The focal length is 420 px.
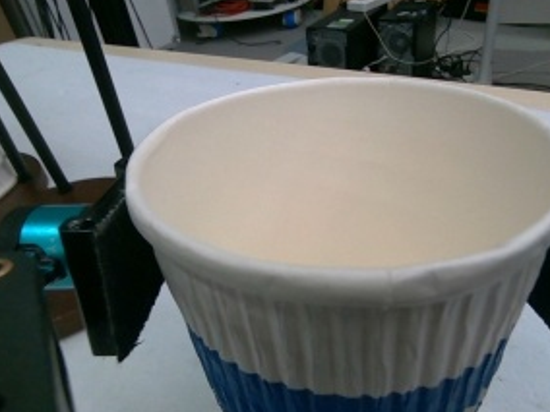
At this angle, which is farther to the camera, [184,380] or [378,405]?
[184,380]

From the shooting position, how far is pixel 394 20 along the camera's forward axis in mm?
1524

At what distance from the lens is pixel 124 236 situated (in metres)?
0.082

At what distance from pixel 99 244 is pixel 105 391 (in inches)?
3.89

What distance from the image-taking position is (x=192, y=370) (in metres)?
0.151

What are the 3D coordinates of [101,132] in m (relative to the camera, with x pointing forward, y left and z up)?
(0.323, 0.131, 0.056)

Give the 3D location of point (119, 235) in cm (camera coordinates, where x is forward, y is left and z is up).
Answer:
(8.0, 2.9, -0.5)

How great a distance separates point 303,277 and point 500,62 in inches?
85.83

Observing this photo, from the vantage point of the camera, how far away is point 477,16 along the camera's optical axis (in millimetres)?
2420

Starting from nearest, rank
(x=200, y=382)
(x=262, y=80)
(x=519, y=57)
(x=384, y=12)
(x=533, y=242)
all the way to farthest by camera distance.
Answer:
(x=533, y=242) < (x=200, y=382) < (x=262, y=80) < (x=384, y=12) < (x=519, y=57)

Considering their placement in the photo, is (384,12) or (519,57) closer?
(384,12)

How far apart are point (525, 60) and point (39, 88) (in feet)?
6.730

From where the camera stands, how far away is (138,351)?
0.161 metres

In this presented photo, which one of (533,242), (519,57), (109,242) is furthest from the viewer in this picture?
(519,57)

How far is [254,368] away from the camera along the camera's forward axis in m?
0.067

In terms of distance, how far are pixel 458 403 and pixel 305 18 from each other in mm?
3131

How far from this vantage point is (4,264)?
0.069 metres

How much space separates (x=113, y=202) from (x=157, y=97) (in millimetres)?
305

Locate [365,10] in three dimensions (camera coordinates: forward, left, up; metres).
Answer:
(1.568, -0.345, 0.747)

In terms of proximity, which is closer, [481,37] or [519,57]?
[519,57]

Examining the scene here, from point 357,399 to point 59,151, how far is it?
0.992ft

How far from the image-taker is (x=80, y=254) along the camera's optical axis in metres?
0.075

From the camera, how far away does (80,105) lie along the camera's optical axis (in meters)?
0.372
